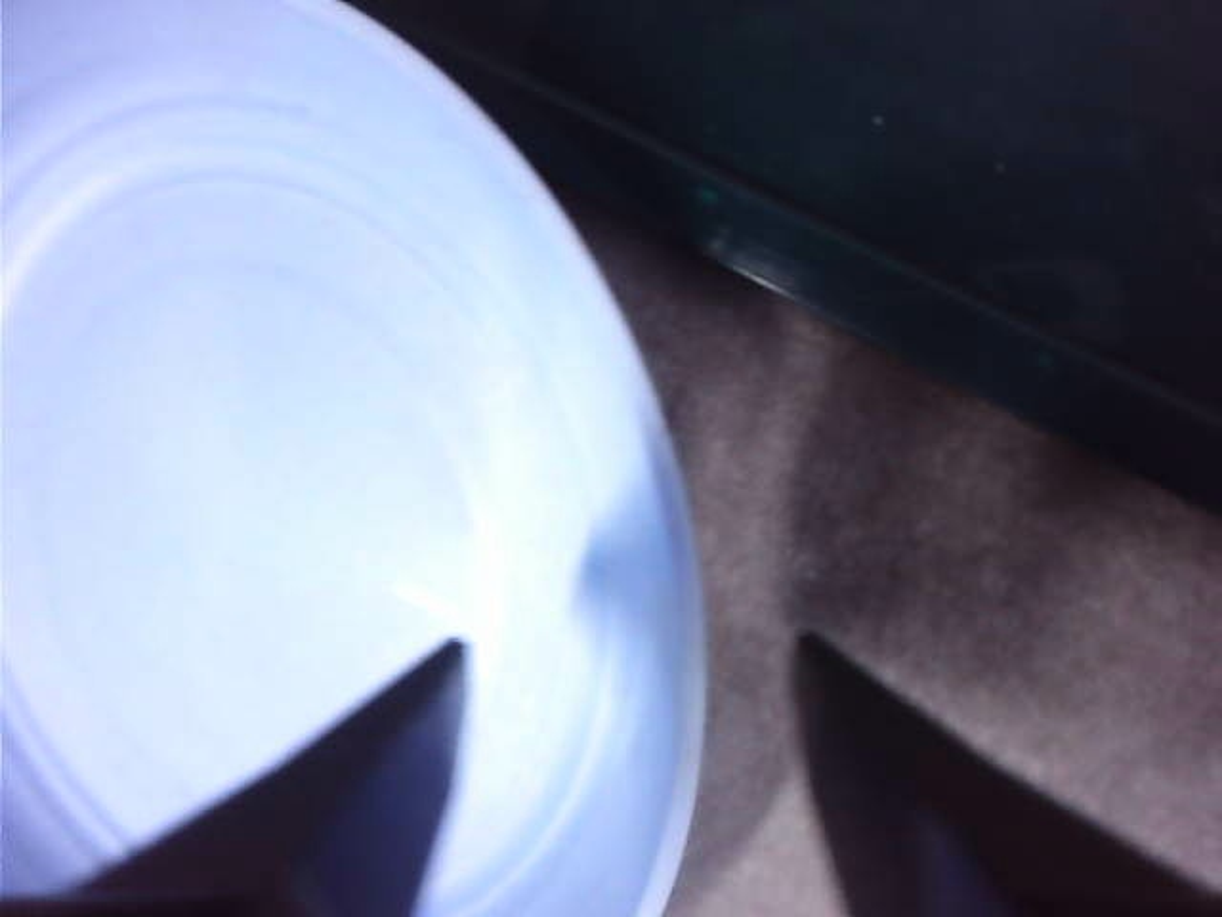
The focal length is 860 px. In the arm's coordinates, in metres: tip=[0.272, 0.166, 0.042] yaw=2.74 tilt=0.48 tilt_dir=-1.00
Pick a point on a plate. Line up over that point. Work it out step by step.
Plate: at (333, 421)
Where the gripper would land: (663, 638)
Gap right in the image ~ -0.061 m
Gap up in the image ~ 0.032 m
Image right, in the arm's axes = (cos(yaw), sin(yaw)) = (cos(2.74), sin(2.74)) = (-0.920, 0.391)
Image up, in the arm's axes = (-sin(yaw), cos(yaw)) = (-0.391, -0.920)
Move = gap right * image right + gap up * image up = -0.061 * (-0.920, 0.391) + 0.032 * (-0.391, -0.920) = (0.044, -0.053) m
New position = tip + move = (0.272, 0.166) + (0.044, -0.053) = (0.316, 0.113) m
Distance to move = sqrt(0.044**2 + (-0.053)**2) = 0.069 m
Lined up before moving (within 0.02 m)? 0.069 >= 0.02, so no
